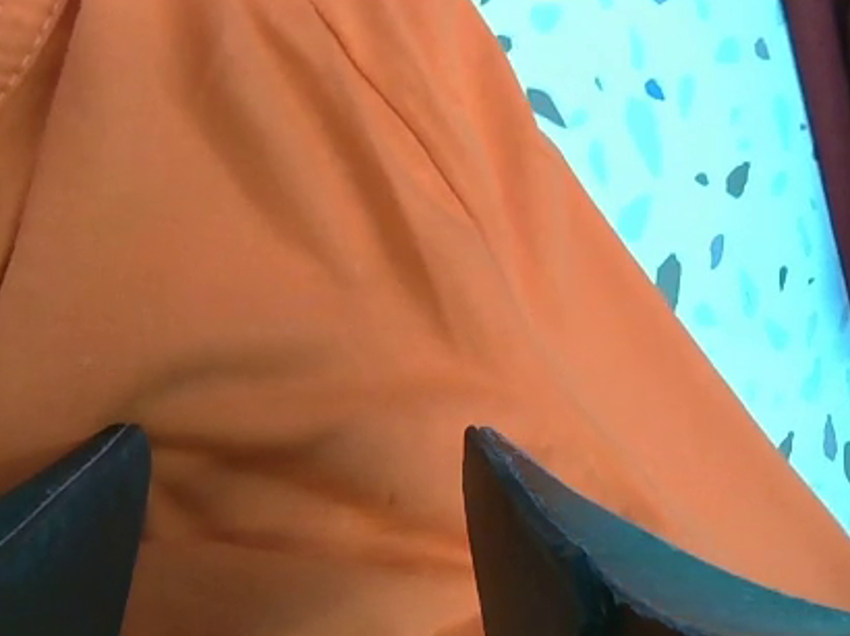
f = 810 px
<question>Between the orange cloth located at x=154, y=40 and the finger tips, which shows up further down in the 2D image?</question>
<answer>The finger tips are further down in the 2D image.</answer>
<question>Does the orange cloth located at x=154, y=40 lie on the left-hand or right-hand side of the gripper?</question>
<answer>Left, no doubt.</answer>
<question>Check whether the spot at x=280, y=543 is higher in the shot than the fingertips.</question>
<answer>No.</answer>
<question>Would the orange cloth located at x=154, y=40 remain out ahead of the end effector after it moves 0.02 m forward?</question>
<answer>Yes</answer>
